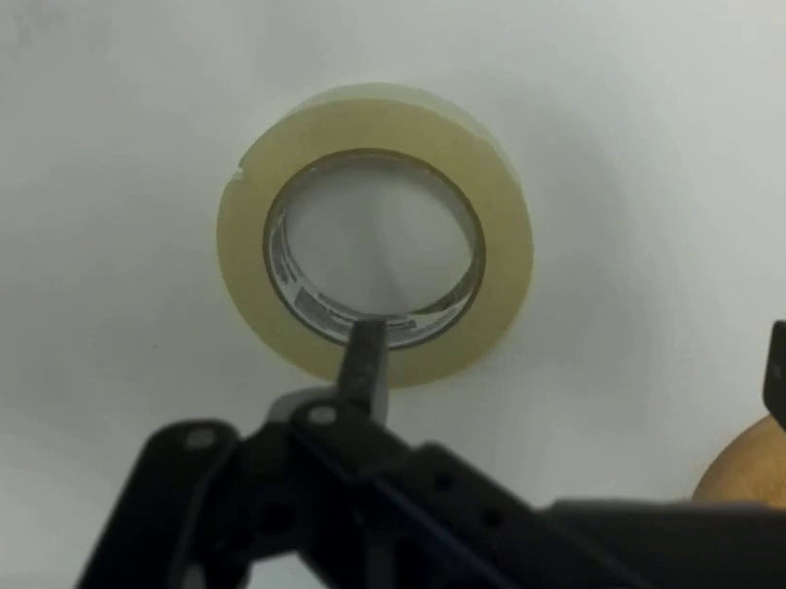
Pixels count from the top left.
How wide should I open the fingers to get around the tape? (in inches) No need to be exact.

5in

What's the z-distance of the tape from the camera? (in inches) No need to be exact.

9in

